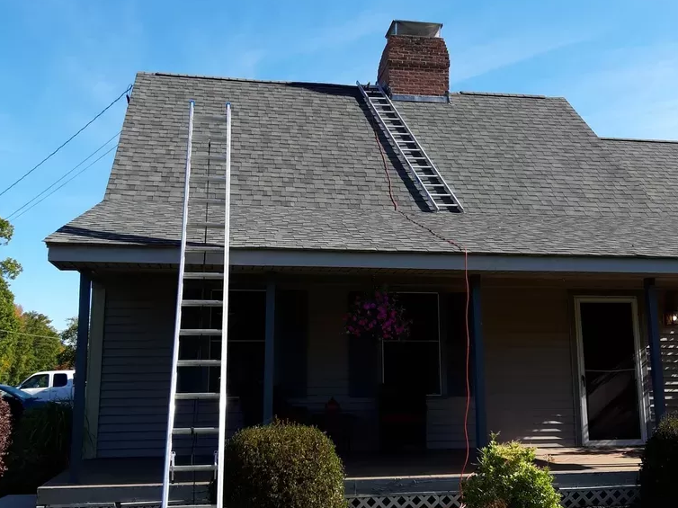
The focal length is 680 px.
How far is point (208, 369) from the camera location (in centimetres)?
811

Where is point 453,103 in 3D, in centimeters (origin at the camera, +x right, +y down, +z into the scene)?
(203, -266, 1202)

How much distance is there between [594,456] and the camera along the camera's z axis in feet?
26.0

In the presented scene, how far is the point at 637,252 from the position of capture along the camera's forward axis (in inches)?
275

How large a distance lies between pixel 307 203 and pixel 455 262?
8.61 feet

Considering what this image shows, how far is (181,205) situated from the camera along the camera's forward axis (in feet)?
26.9

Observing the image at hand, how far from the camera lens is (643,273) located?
274 inches

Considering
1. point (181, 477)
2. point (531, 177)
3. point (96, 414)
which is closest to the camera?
point (181, 477)

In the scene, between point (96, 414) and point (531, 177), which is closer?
point (96, 414)

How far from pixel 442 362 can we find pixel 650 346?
2.43m

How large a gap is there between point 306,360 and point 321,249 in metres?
2.30

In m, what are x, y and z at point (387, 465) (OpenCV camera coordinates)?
(0.51, 2.22, 7.16)

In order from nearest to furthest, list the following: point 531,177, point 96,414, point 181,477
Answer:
point 181,477, point 96,414, point 531,177

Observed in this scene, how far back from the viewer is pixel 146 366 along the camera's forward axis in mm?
8097

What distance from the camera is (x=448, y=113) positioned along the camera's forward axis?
1163cm

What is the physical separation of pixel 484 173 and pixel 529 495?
5633mm

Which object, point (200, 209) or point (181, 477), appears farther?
point (200, 209)

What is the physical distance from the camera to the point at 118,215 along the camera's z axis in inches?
293

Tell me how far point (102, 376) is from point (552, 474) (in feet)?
16.7

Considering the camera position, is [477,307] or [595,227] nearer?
[477,307]

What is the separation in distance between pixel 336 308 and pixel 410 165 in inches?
98.8

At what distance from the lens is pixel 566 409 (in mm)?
8700

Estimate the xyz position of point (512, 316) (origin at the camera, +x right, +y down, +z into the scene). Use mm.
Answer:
(2229, 798, 8770)
